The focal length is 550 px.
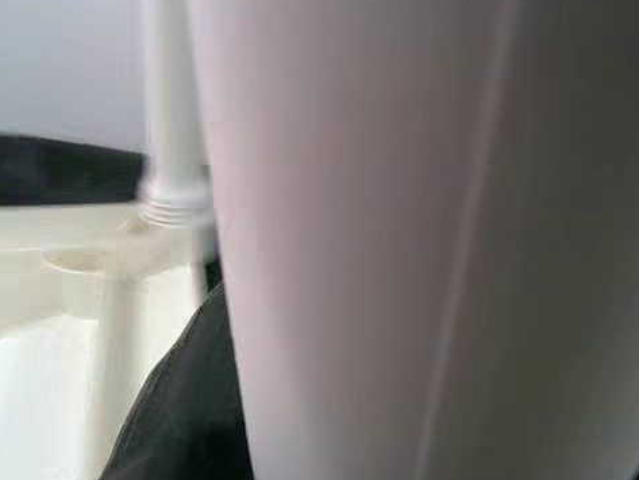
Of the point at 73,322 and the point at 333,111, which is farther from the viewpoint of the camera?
the point at 73,322

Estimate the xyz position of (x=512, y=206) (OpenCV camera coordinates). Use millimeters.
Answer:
(16, -3, 45)

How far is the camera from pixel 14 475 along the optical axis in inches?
10.84

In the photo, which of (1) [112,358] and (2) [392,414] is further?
(1) [112,358]

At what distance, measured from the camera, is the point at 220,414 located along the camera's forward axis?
0.064 m

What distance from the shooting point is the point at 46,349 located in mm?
355

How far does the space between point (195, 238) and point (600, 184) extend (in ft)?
1.458

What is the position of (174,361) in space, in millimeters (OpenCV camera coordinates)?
(-18, 15, 69)

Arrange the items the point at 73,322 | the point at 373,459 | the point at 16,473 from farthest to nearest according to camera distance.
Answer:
the point at 73,322, the point at 16,473, the point at 373,459

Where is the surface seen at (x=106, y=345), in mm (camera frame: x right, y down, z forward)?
(-128, 63, 337)

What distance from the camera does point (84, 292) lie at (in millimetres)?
397

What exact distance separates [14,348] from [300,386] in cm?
35.2

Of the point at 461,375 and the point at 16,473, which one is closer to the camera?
the point at 461,375

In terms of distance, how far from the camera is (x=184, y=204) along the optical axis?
45.6 centimetres

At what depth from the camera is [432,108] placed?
0.043m

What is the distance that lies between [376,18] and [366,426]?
4.0 cm

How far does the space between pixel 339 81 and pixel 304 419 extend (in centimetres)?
3.6

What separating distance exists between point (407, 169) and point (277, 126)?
0.013 meters

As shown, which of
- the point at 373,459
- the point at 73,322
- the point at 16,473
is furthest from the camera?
the point at 73,322

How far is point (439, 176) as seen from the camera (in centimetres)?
4.5

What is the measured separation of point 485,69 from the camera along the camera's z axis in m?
0.041

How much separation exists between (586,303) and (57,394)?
13.13 inches

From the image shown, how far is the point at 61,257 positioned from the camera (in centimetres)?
40.2
